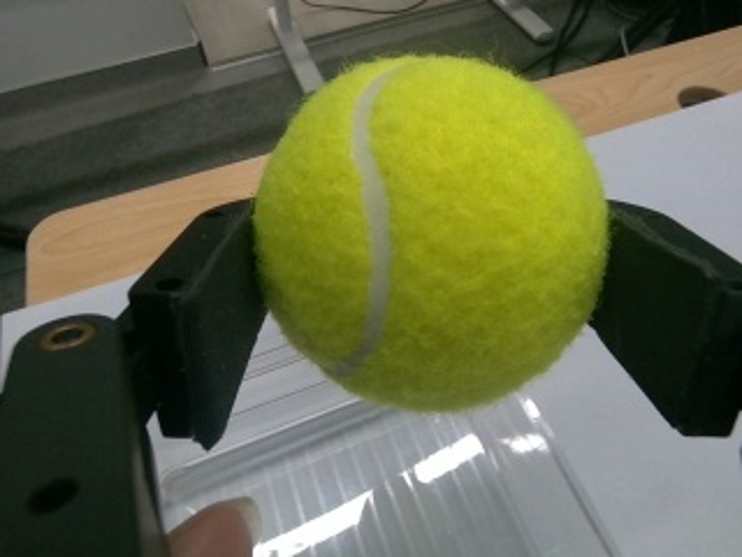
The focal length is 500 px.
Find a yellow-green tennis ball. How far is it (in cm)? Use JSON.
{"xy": [430, 207], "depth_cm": 7.9}
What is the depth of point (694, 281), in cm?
7.8
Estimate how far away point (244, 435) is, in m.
0.25
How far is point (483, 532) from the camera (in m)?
0.22
